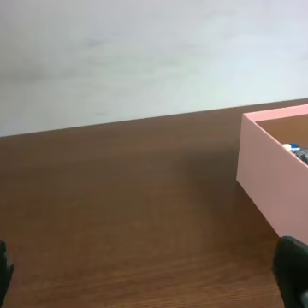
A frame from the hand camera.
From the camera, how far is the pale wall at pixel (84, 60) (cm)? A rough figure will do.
around 56cm
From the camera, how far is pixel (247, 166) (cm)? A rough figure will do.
around 37cm
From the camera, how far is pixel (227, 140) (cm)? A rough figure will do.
around 52cm
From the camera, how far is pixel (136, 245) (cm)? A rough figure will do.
around 32cm
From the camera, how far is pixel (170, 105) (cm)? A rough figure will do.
around 63cm
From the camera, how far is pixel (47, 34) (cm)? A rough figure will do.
around 53cm
